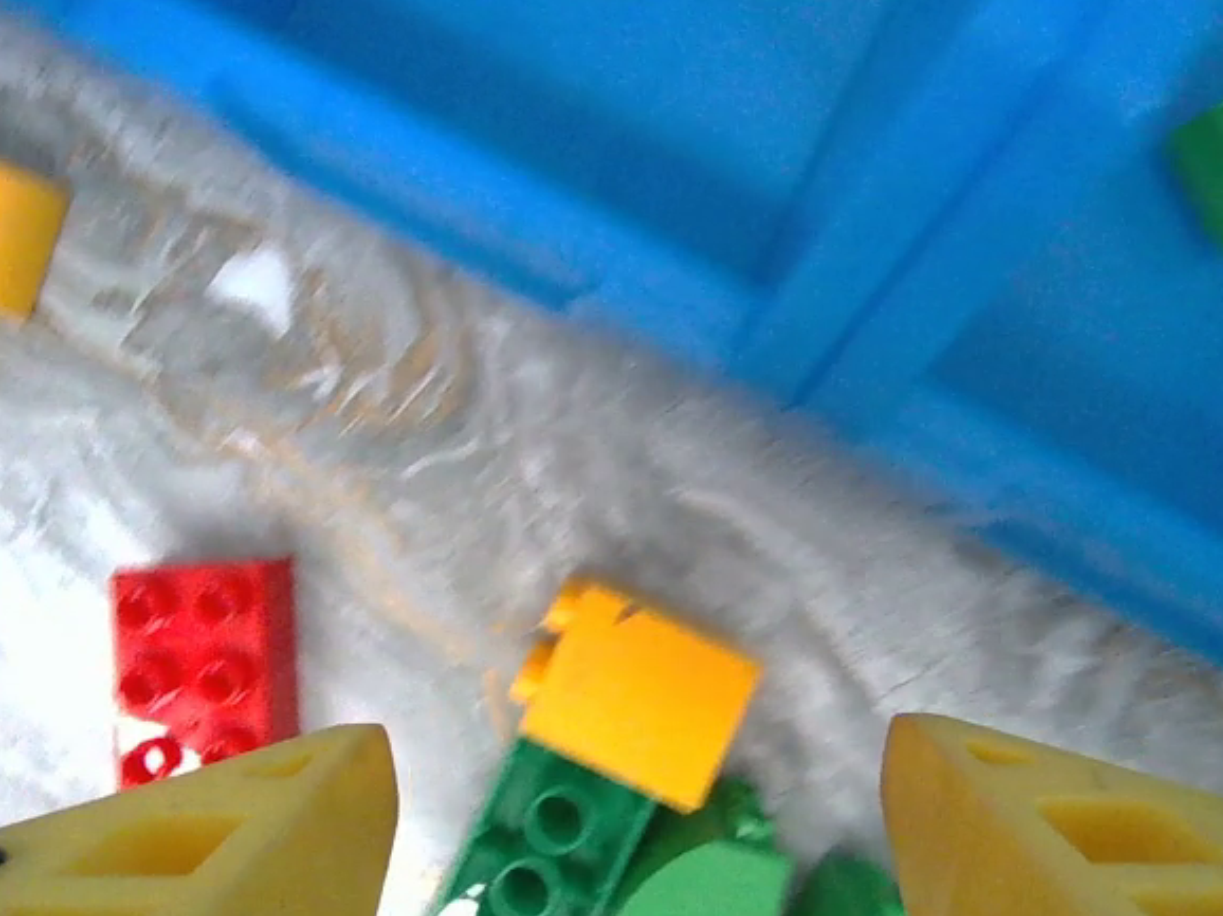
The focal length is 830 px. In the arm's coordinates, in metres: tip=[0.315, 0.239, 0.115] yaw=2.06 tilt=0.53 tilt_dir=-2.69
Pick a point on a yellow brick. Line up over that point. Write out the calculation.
Yellow brick: pixel (640, 697)
Going straight down, the gripper lands at: (630, 661)
Gap right in the picture ≈ 0.002 m
Gap up in the picture ≈ -0.007 m
Picture right, in the arm's axes = (cos(yaw), sin(yaw)) = (cos(2.06), sin(2.06)) = (-0.470, 0.883)
Picture up, in the arm's axes = (-sin(yaw), cos(yaw)) = (-0.883, -0.470)
Move = gap right * picture right + gap up * picture up = 0.002 * (-0.470, 0.883) + (-0.007) * (-0.883, -0.470) = (0.005, 0.005) m
Target = tip + move = (0.315, 0.239) + (0.005, 0.005) = (0.320, 0.244) m
Length of the move = sqrt(0.005^2 + 0.005^2) = 0.007 m
Lined up before moving (within 0.02 m)? 0.007 < 0.02, so yes
